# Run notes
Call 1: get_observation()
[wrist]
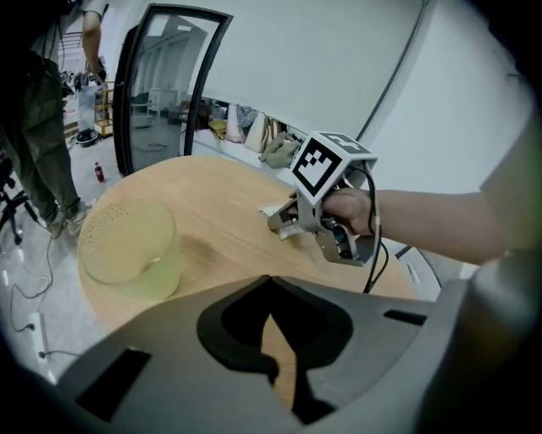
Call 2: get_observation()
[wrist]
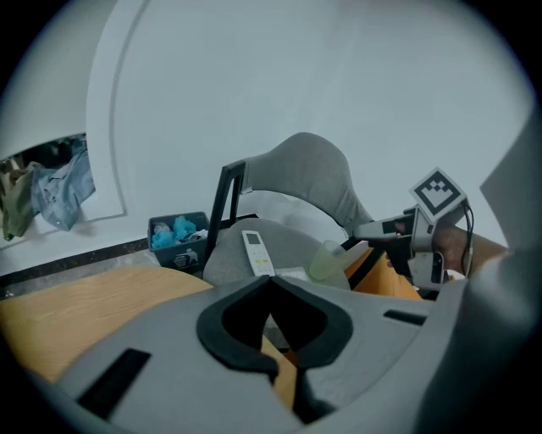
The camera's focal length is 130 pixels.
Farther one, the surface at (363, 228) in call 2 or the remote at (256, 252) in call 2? the remote at (256, 252) in call 2
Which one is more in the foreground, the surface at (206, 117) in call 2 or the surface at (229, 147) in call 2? the surface at (206, 117) in call 2
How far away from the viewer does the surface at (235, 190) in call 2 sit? 37.9 centimeters
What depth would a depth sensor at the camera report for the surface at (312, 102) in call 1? 68.6 centimeters
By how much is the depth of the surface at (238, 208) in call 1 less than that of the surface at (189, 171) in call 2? 26.8 centimeters
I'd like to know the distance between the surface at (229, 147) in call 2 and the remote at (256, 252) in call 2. 53.9 centimeters
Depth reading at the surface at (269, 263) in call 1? 19.9 centimeters
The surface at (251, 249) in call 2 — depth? 31.7 centimeters
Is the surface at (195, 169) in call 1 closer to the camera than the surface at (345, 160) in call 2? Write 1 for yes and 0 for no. 1
